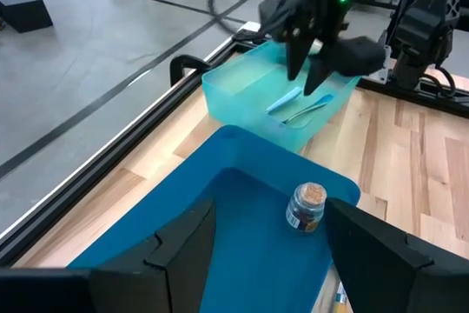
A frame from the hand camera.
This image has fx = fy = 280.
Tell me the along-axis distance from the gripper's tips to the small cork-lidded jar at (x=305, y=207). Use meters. About 0.175 m along the axis.
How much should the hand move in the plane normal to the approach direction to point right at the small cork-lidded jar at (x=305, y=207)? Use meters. The gripper should go 0.053 m right and 0.098 m down.
